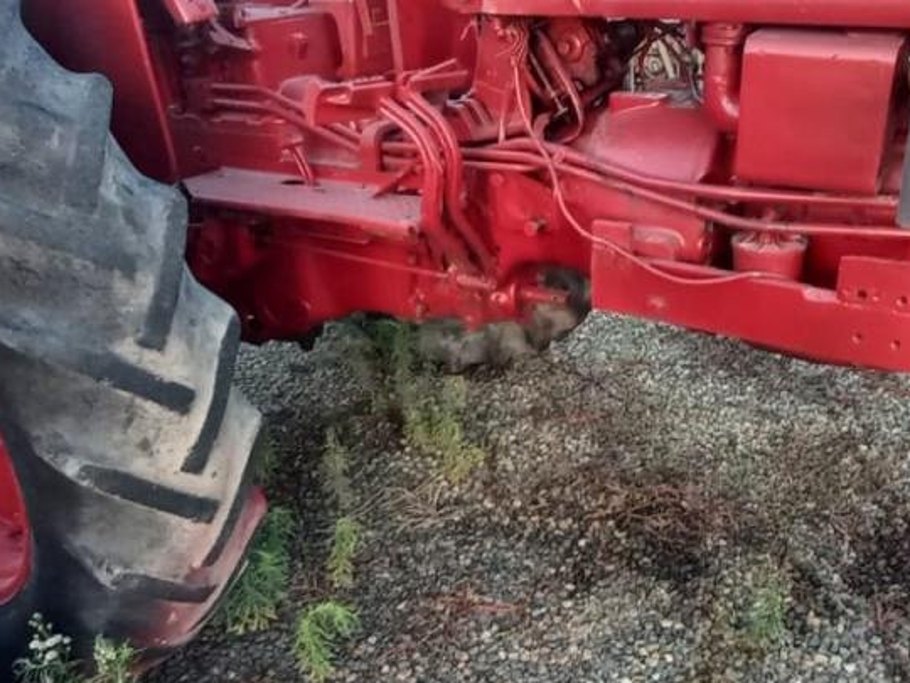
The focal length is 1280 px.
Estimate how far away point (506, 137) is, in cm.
215.1
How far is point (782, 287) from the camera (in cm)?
190.6
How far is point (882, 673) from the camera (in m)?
2.23
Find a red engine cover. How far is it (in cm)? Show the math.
Pixel: (816, 108)
Opposite edges: (760, 184), (870, 32)
Span in the image = √((870 - 760)² + (184 - 32)²) = 188 px
Physical span ≈ 26.5 cm
Distance = focal length · physical span / span in the image = 1280 · 26.5 / 188 = 180.4 cm
